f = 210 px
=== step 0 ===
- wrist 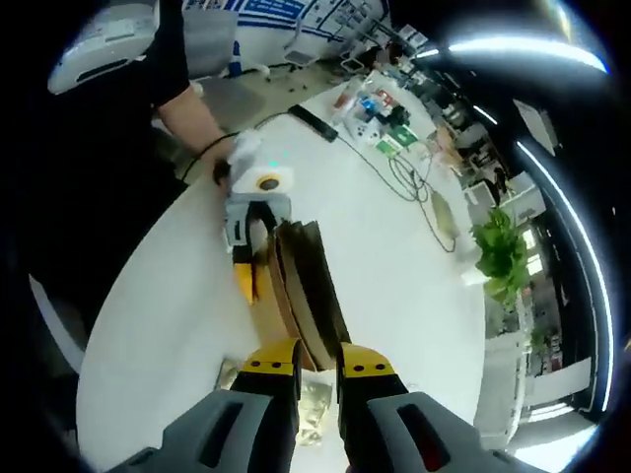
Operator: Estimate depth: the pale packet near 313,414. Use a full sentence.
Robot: Looking through the camera, the pale packet near 313,414 is about 0.239 metres away.
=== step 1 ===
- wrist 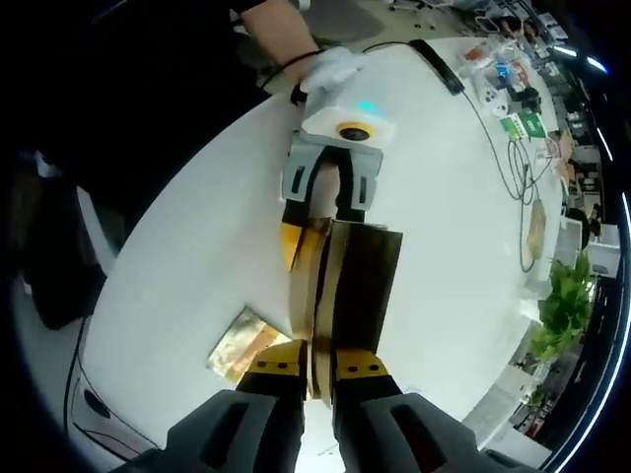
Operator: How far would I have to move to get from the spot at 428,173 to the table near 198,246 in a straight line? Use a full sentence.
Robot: The vector from the spot at 428,173 to the table near 198,246 has a length of 0.355 metres.
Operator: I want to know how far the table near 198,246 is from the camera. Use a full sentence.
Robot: Seen from the camera, the table near 198,246 lies at a depth of 0.220 metres.
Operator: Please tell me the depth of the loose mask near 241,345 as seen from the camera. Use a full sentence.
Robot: The camera is separated from the loose mask near 241,345 by 0.238 metres.
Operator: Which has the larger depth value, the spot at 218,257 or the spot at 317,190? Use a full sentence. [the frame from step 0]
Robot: Depth comparison of the spot at 218,257 and the spot at 317,190: the farther is the spot at 317,190.
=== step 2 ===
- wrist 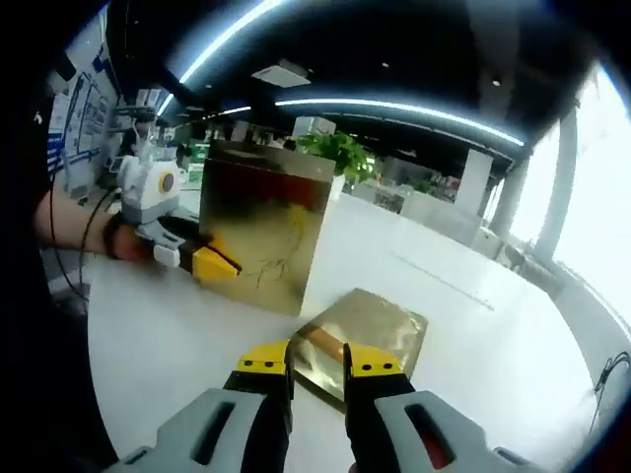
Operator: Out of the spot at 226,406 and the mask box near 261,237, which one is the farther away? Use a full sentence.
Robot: Of the spot at 226,406 and the mask box near 261,237, the one with the larger depth is the mask box near 261,237.
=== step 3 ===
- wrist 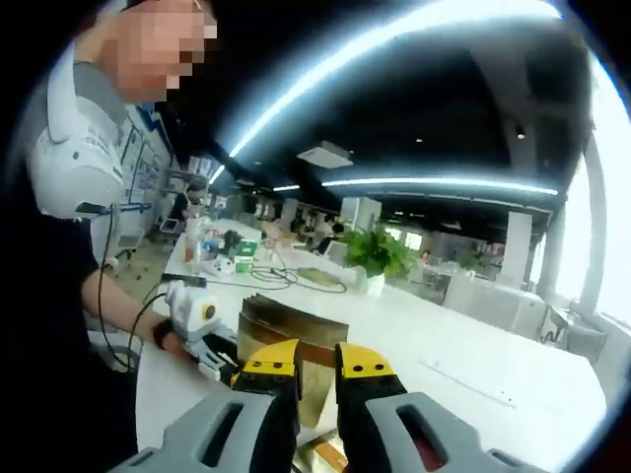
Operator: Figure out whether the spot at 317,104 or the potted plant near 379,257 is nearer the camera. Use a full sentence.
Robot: When the potted plant near 379,257 and the spot at 317,104 are compared by distance to the camera, the closer is the potted plant near 379,257.
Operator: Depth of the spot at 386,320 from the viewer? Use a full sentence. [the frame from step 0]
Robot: The spot at 386,320 lies at roughly 0.401 metres from the camera.
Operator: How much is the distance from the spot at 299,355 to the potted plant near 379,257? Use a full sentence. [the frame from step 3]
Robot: The straight-line distance between the spot at 299,355 and the potted plant near 379,257 is 0.806 metres.
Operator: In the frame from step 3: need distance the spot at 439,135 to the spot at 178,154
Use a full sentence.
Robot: The spot at 439,135 and the spot at 178,154 are 5.905 metres apart.
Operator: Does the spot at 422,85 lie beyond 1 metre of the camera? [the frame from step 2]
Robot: Yes
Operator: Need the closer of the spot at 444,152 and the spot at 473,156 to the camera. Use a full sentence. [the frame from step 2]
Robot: Depth-wise, of the spot at 444,152 and the spot at 473,156, the nearer is the spot at 473,156.
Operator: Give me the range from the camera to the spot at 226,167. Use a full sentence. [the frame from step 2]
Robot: The distance from the camera to the spot at 226,167 is 0.163 metres.
